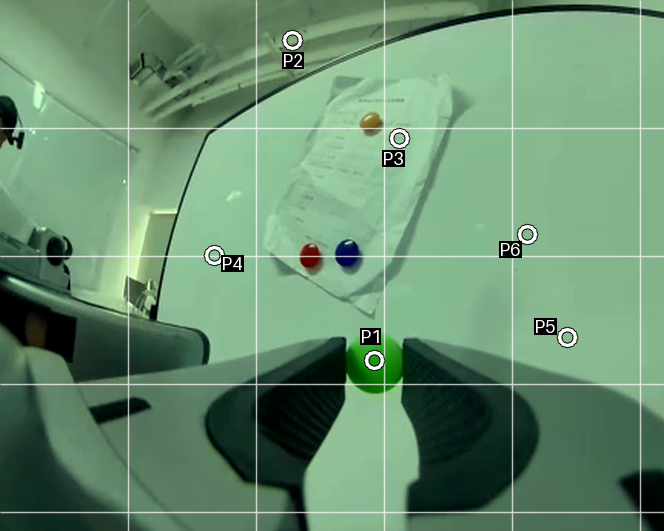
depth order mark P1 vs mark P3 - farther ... Mark P3.
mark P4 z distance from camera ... 0.44 meters.
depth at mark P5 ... 0.12 meters.
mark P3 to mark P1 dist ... 0.24 meters.
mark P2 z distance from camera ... 1.15 meters.
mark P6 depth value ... 0.15 meters.
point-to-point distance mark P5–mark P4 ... 0.52 meters.
